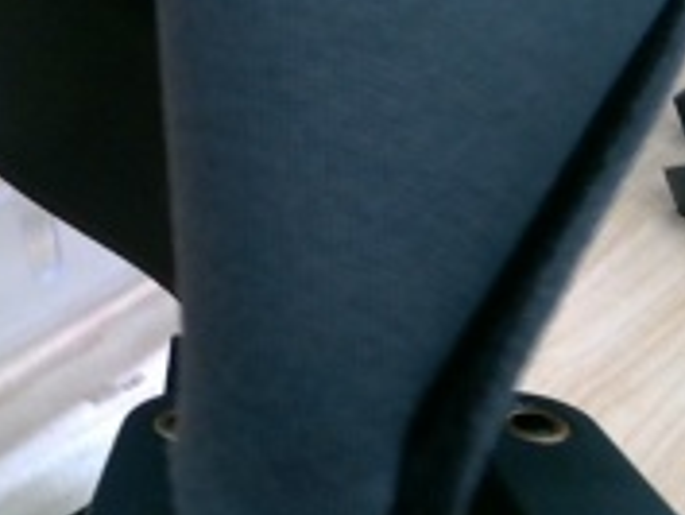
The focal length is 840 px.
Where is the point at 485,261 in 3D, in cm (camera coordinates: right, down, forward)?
(1.0, 0.0, 6.3)

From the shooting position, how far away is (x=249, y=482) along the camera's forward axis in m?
0.06

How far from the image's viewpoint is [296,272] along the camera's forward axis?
0.190 ft

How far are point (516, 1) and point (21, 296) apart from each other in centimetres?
27.6

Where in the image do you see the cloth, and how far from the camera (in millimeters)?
[416,71], 56 millimeters

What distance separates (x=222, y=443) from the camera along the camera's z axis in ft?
0.20

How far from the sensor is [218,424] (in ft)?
0.20

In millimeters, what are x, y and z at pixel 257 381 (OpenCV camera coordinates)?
(-6, 9, 61)

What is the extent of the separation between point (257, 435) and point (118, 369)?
28.1 cm

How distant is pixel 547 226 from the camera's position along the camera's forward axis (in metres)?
0.07

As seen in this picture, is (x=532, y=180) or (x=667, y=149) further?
(x=667, y=149)

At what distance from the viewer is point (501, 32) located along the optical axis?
2.26 inches

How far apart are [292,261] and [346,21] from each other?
1.6 cm

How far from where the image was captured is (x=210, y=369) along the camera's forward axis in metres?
0.06

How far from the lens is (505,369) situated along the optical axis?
66 millimetres

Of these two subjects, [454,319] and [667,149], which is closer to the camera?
[454,319]
